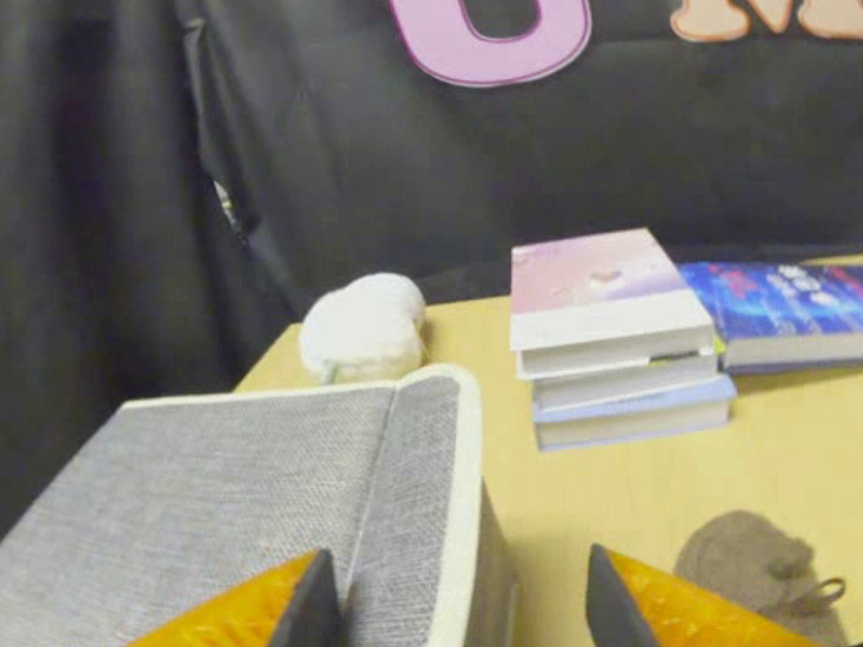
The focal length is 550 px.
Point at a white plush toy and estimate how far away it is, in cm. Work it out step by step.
Position in the image: (362, 322)
Opposite edges: (301, 333), (421, 322)
Size in pixels = √((421 − 301)² + (333 − 322)²) = 121 px
Real size ≈ 12.6 cm
Depth = focal length × real size / size in pixels = 550 × 12.6 / 121 = 57.3 cm
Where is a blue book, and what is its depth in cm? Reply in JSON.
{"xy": [682, 409], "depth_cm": 43.1}
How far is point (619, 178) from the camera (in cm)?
76.9
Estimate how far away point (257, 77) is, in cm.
72.2
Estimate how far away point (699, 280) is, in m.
0.533
